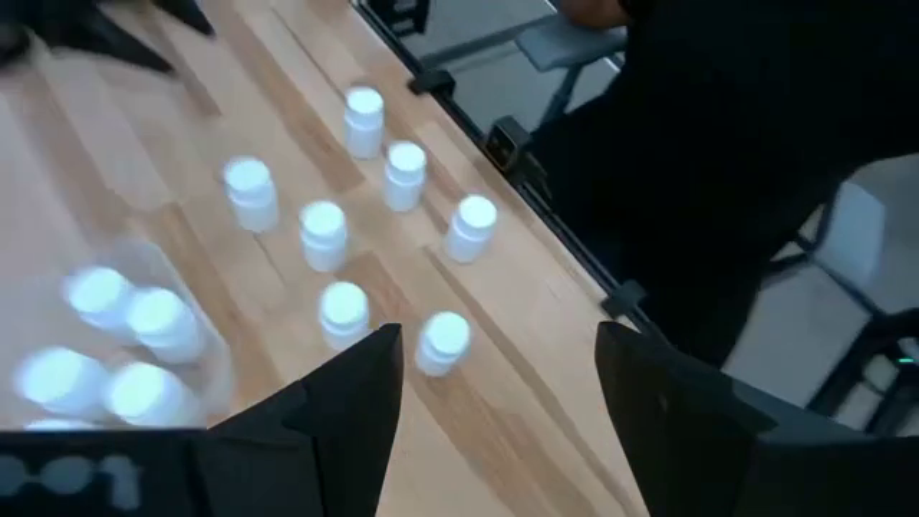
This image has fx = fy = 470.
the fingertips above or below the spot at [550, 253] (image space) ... Below.
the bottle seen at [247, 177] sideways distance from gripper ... 0.199m left.
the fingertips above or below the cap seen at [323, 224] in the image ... Below.
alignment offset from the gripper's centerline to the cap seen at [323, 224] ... 0.130m left, 0.050m down.
